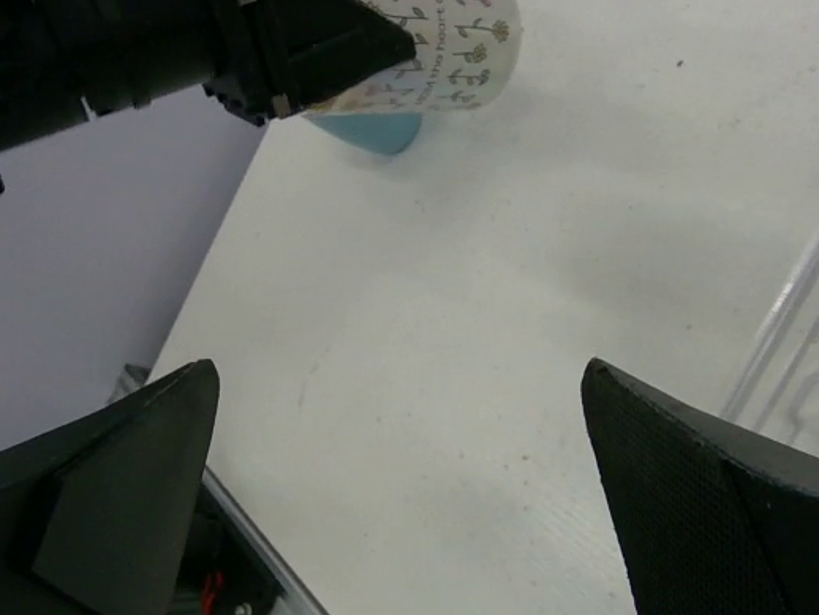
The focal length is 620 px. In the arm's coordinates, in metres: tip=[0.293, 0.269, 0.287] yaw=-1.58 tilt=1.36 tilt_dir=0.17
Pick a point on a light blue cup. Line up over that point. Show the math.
Light blue cup: at (366, 132)
Going straight down, the gripper lands at: (714, 472)
Gap right in the image ~ -0.213 m
Gap up in the image ~ 0.300 m
Image right, in the arm's axes = (cos(yaw), sin(yaw)) = (cos(-1.58), sin(-1.58)) = (-0.009, -1.000)
Image up, in the arm's axes = (-sin(yaw), cos(yaw)) = (1.000, -0.009)
Move = gap right * image right + gap up * image up = -0.213 * (-0.009, -1.000) + 0.300 * (1.000, -0.009) = (0.302, 0.210) m
Target = tip + move = (0.293, 0.269) + (0.302, 0.210) = (0.595, 0.479) m
Length of the move = sqrt(0.302**2 + 0.210**2) = 0.368 m
Lined up to begin with (within 0.02 m)? 0.368 >= 0.02, so no
